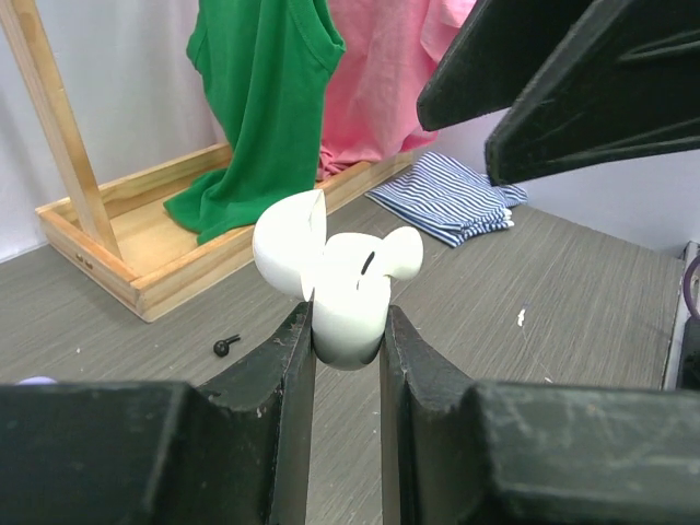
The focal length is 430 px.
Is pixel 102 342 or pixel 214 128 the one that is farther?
pixel 214 128

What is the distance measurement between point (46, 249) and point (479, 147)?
28.14 inches

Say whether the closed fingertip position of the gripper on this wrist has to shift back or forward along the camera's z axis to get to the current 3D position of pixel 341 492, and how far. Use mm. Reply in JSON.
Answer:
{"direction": "forward", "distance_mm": 186}

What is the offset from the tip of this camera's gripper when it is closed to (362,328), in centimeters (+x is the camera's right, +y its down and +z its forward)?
(0.5, -0.1, -4.0)

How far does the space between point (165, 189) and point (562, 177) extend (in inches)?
25.83

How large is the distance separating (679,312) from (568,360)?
0.199 metres

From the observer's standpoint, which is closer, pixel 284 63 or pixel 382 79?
pixel 284 63

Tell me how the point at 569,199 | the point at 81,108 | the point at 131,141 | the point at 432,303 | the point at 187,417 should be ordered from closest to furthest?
1. the point at 187,417
2. the point at 432,303
3. the point at 81,108
4. the point at 131,141
5. the point at 569,199

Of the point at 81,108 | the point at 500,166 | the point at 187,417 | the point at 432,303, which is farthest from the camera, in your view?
the point at 81,108

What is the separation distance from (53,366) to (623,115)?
49.0 centimetres

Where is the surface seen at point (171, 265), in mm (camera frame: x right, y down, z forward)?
(-195, 1, 466)

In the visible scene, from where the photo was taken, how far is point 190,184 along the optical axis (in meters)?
0.693

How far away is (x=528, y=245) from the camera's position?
63.3 centimetres

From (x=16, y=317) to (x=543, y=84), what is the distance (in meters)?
0.553

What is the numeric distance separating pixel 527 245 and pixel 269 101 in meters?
0.415

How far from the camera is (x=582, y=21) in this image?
95mm

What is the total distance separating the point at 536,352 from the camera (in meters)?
0.465

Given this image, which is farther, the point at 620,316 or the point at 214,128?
the point at 214,128

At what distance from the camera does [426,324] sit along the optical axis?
49.0 centimetres

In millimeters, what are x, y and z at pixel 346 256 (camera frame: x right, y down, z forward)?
(-1, -2, 123)

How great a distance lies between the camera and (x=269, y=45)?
0.438 meters

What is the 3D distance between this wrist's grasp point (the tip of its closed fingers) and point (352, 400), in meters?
0.278

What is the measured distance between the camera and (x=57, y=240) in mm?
530

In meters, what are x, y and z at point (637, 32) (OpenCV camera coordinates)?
(0.062, -0.050, 0.091)

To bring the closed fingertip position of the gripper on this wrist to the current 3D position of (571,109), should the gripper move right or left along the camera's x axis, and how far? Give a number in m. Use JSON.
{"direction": "right", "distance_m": 0.054}

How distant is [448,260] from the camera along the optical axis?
0.590 metres

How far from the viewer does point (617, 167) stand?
0.675 meters
